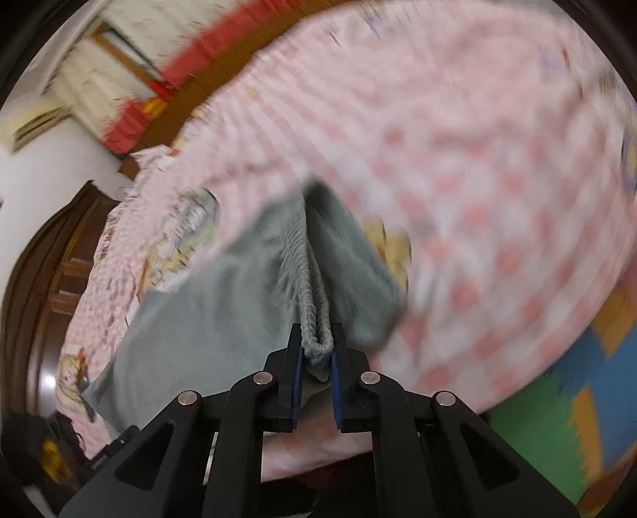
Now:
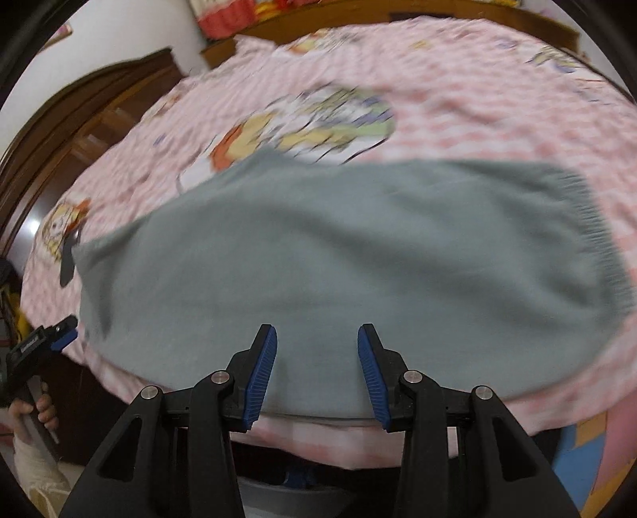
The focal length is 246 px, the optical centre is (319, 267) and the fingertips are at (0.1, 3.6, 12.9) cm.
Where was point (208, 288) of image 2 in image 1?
[150, 392]
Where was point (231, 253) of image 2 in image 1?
[150, 369]
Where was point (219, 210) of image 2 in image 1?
[137, 344]
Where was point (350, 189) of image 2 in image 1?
[182, 307]
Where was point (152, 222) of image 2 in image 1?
[118, 359]
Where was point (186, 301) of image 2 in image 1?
[146, 402]
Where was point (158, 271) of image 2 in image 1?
[129, 390]
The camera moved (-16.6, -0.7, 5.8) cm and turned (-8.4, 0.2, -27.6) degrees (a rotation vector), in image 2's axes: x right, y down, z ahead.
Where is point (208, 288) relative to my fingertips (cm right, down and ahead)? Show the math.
Same point in image 1: (150, 392)
Lens distortion: too large to triangulate
Estimated depth ≈ 17.3 cm
Right of the camera ≈ -8.4 cm
Down from the camera ≈ 1.5 cm
Offset = (right, down, depth) - fingertips = (-8.4, 1.5, 17.3) - (0.1, 3.6, 12.9) = (-8.5, -2.1, 4.4) cm
Between the fingers? no
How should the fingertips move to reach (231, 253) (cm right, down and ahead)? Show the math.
Same point in image 1: (150, 369)
Lens distortion: too large to triangulate
Estimated depth ≈ 17.7 cm
Right of the camera ≈ -6.6 cm
Down from the camera ≈ -1.1 cm
Offset = (right, down, depth) - fingertips = (-6.6, -1.1, 17.7) - (0.1, 3.6, 12.9) = (-6.7, -4.7, 4.8) cm
Between the fingers? no
